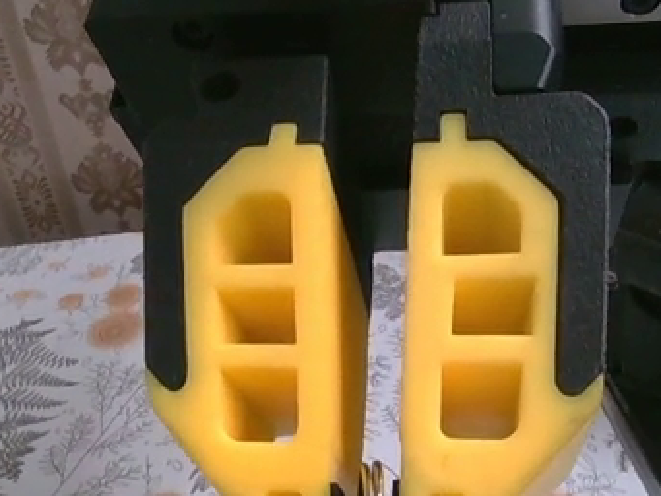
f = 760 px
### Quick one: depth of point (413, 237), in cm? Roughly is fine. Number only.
10

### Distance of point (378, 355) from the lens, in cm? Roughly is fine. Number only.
50

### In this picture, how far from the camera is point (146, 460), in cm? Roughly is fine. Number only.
44

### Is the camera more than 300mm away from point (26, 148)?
Yep

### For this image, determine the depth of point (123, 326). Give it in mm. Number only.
545

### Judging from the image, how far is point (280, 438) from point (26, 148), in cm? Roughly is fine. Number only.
62

